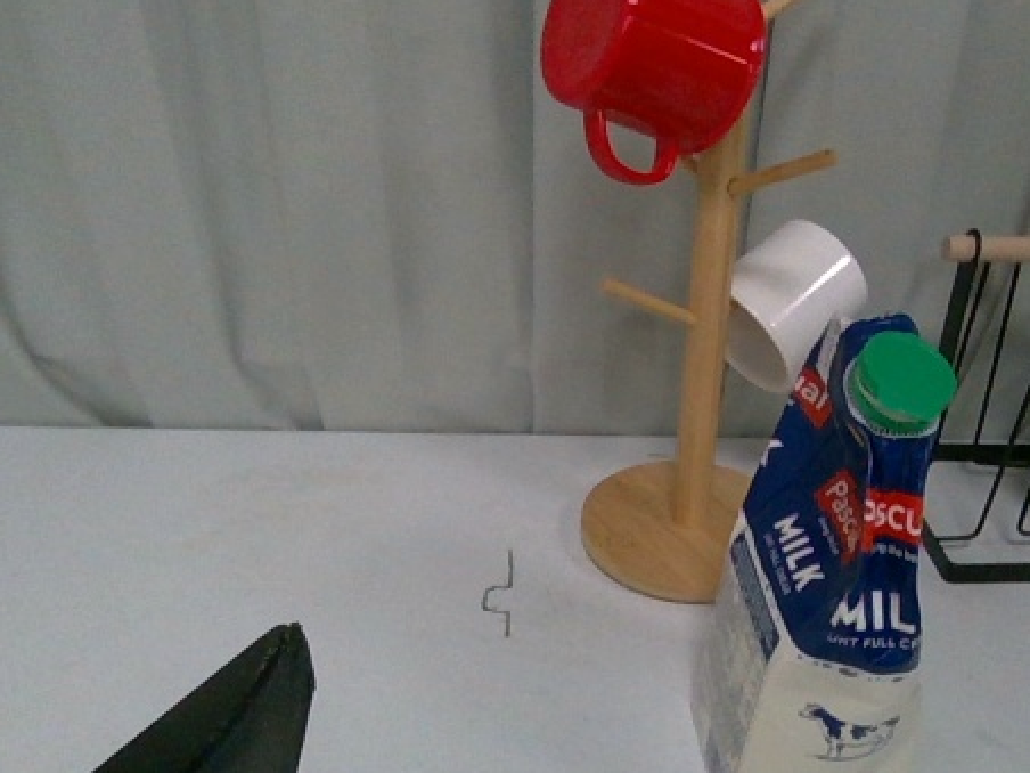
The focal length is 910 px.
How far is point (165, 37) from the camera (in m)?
0.47
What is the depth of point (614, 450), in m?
0.63
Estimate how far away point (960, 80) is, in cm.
49.1
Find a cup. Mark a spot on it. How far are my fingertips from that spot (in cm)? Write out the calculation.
Where the fingertips would meet: at (663, 634), depth ≈ 10.2 cm
Cup: at (652, 42), depth ≈ 34.8 cm
Forward = object depth - fingertip depth = 34.8 - 10.2 = 24.6 cm
Right of the fingertips ≈ 1.8 cm
Down from the fingertips ≈ -17.5 cm
Distance = √(forward² + right² + down²) = √(24.6² + 1.8² + (-17.5)²) = 30.2 cm
